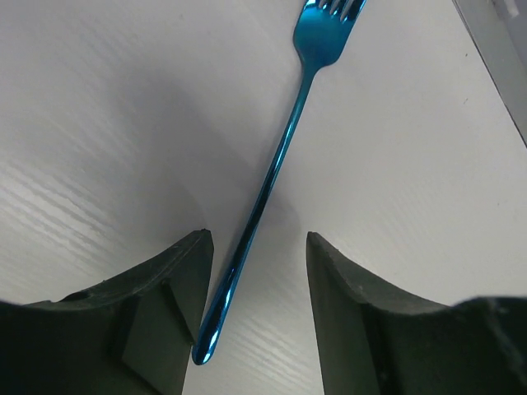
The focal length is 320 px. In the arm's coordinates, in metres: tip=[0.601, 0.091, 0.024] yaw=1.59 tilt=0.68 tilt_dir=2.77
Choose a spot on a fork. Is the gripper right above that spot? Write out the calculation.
Fork: pixel (284, 140)
Going straight down, the gripper lands at: (254, 231)
Error right in the picture ≈ 0.014 m
Error up in the picture ≈ 0.043 m
Picture right, in the arm's axes = (cos(yaw), sin(yaw)) = (cos(1.59), sin(1.59)) = (-0.019, 1.000)
Picture up, in the arm's axes = (-sin(yaw), cos(yaw)) = (-1.000, -0.019)
Move = error right × picture right + error up × picture up = 0.014 × (-0.019, 1.000) + 0.043 × (-1.000, -0.019) = (-0.043, 0.013) m
New position = tip + move = (0.601, 0.091) + (-0.043, 0.013) = (0.558, 0.104) m
Distance to move = √((-0.043)² + 0.013²) = 0.045 m
Lined up (within 0.02 m)? 0.045 ≥ 0.02, so no
